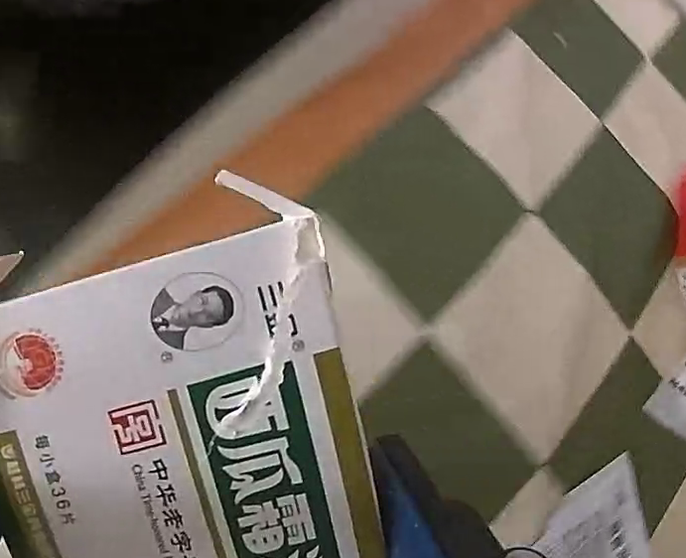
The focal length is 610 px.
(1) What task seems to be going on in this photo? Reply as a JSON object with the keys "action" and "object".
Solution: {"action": "handling or picking up", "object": "medicine box"}
(2) Camera distance of the torn box near (x=173, y=489)? Report lengths in cm. No need to be exact. Leave out the unit.
Solution: 10
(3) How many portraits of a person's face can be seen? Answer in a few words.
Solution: Just one portrait
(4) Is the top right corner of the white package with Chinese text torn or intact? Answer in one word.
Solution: Torn
(5) Roughly how much farther back than point (x=448, y=513) is point (x=118, y=70)? Report lengths in cm. No need to be exact. Leave out the unit.
Solution: 15
(6) If I'm looking through this camera, how far away is point (x=546, y=72)? Report lengths in cm. No need to be exact. Leave out the unit.
Solution: 29
